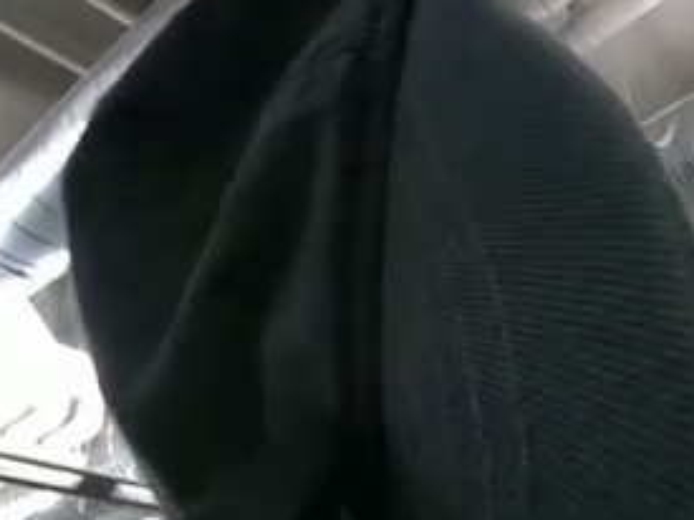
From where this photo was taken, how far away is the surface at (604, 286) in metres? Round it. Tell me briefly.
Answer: That's 0.07 m.
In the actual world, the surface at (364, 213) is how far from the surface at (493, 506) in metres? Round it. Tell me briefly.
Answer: My estimate is 0.04 m.
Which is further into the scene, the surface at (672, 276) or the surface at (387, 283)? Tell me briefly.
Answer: The surface at (387, 283) is deeper.
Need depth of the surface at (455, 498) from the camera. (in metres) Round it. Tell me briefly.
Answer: Estimated at 0.08 m.
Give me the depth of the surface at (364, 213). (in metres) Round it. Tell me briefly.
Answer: Depth: 0.09 m.
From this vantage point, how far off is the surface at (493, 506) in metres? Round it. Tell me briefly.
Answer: It's roughly 0.07 m from the lens.
